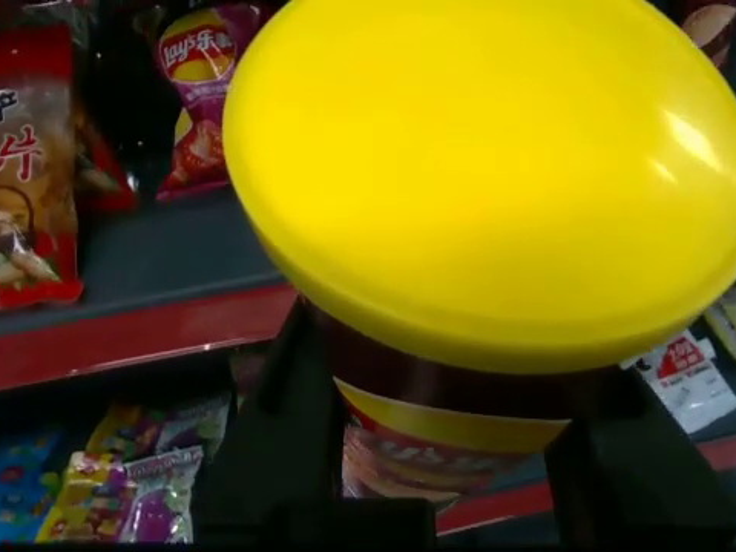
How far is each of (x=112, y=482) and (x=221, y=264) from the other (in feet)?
1.681

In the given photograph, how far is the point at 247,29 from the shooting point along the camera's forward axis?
491mm

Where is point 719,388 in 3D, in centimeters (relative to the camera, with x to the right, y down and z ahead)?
(50.7, 16.2, 67.9)

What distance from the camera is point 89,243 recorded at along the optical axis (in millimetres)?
469

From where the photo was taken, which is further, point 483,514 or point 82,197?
point 483,514

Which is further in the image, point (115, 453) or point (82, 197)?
point (115, 453)

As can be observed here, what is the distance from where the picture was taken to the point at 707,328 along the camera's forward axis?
2.585 feet

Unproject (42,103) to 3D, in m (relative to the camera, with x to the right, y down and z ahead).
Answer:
(-0.288, -0.153, 0.458)

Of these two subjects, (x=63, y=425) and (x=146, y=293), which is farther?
(x=63, y=425)

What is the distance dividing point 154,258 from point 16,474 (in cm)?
59.8

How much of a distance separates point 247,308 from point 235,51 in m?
0.267

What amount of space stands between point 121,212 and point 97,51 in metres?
0.181

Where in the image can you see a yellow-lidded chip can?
[497, 169]

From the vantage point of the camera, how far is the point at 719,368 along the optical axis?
727 millimetres

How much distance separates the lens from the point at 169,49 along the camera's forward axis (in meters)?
0.485

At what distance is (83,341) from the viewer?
1.254 feet

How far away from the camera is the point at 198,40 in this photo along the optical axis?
0.475m

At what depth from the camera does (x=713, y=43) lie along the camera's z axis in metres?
0.460
